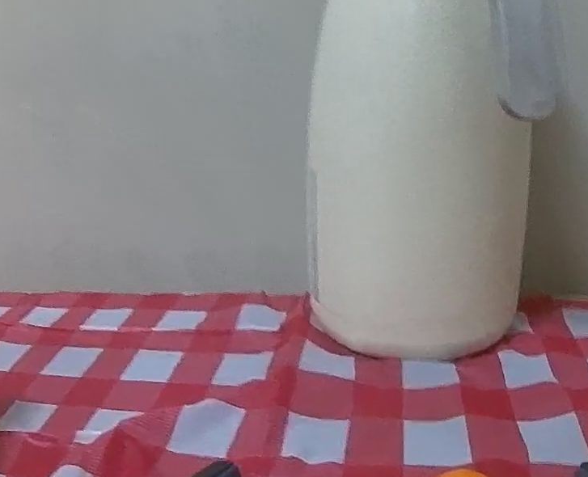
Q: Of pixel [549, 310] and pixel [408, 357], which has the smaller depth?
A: pixel [408, 357]
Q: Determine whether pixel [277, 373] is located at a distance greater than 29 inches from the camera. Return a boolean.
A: false
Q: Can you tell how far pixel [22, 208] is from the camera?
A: 19.3 inches
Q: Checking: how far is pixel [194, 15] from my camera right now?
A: 16.7 inches
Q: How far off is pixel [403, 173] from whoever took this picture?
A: 11.5 inches
